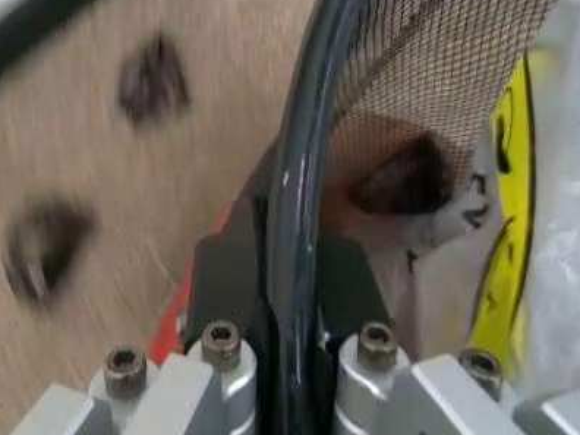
Input: Give me the range from the camera to the point at (44, 81). I need it in cm. Tell me briefly.
Output: Around 35.5 cm.
Input: How much distance separates the camera from the point at (56, 101)? I need it in cm. Tell me briefly.
Output: Approximately 35.5 cm.
Input: Next, the distance between the point at (110, 331) and the point at (98, 31). I need it in cm. Tell me briefly.
Output: 18.6 cm or so.
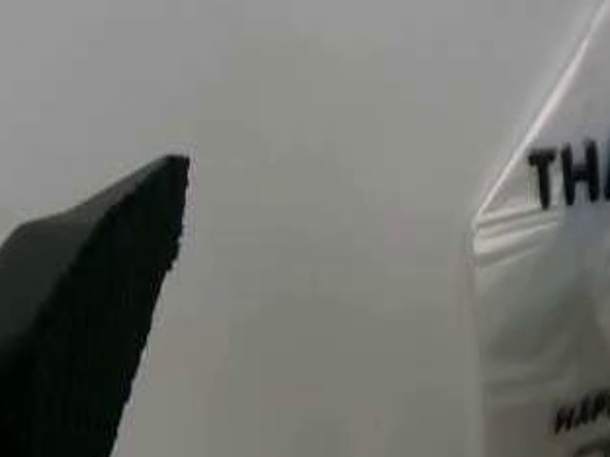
Input: Give me the range from the camera to the point at (552, 233). I need it in cm. Tell me briefly.
Output: Around 43.7 cm.
Input: How much distance separates the camera from the point at (347, 71)? I need it in cm. Tell me briefly.
Output: Approximately 44.3 cm.
Input: Next, the distance between the point at (552, 233) and the point at (493, 118). I need it in cm. Tell me briefly.
Output: 7.5 cm or so.
